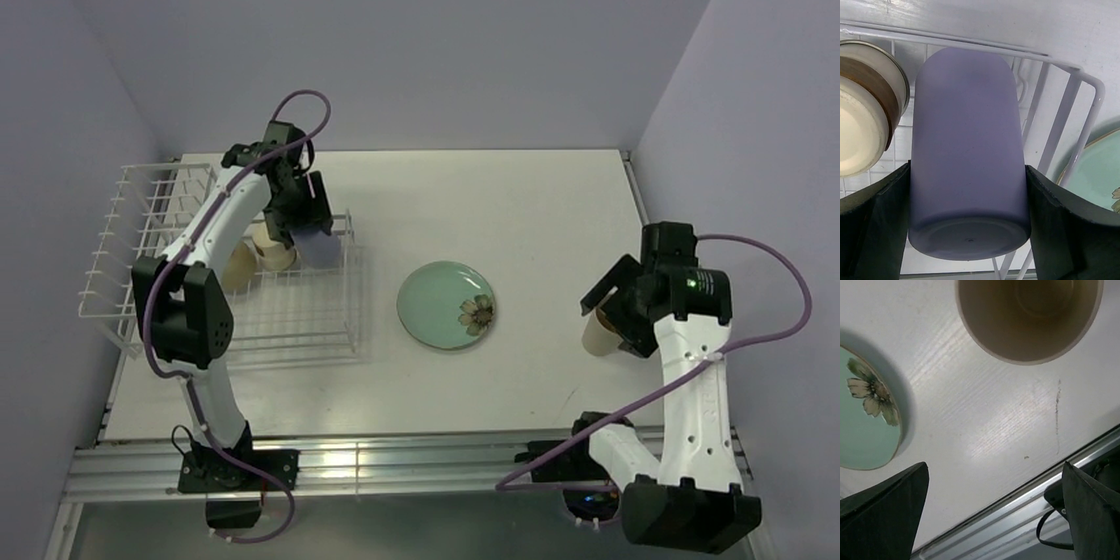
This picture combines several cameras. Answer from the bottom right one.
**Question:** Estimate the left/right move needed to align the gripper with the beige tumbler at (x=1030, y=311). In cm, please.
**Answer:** 3.1cm right

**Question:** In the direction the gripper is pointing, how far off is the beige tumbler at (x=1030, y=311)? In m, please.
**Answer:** 0.197m

